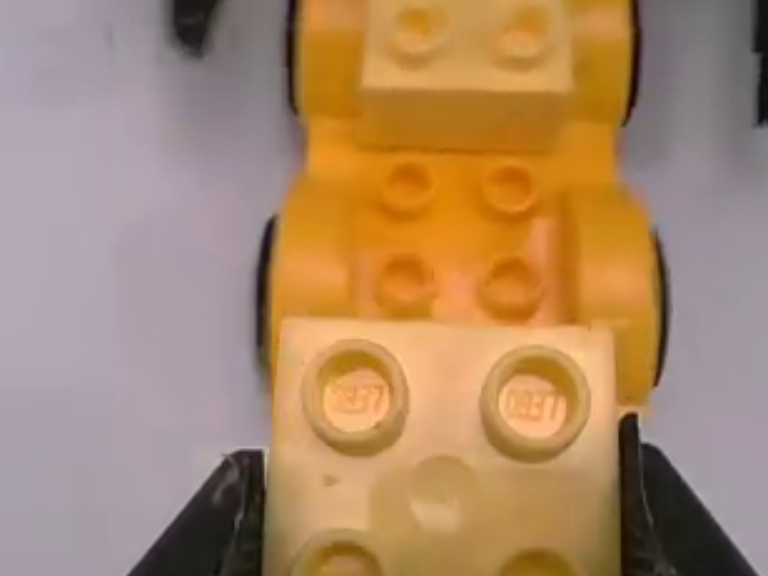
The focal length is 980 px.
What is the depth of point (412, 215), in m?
0.150
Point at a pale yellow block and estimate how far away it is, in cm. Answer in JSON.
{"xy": [467, 41], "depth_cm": 14.6}
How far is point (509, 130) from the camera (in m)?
0.149
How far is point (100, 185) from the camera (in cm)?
17.9
